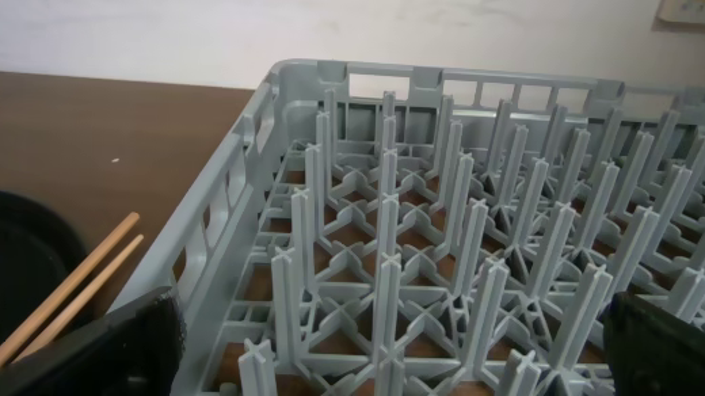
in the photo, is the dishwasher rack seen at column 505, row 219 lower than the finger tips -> No.
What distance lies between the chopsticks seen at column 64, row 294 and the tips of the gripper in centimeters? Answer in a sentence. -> Distance from the claw tips to the chopsticks seen at column 64, row 294 is estimated at 26.8 cm.
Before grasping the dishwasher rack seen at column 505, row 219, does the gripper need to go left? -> No
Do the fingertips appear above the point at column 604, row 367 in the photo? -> Yes.
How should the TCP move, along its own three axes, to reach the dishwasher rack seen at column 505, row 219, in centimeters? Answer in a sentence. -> In the end effector's own frame, reaching the dishwasher rack seen at column 505, row 219 takes a move of 9.5 cm right, 14.0 cm down and 25.0 cm forward.
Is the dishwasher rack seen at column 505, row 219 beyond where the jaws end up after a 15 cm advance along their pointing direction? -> Yes
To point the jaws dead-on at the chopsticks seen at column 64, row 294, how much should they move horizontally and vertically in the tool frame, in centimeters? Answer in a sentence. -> The alignment correction needed for the chopsticks seen at column 64, row 294 in the gripper's frame is 20.0 cm left and 11.9 cm down.
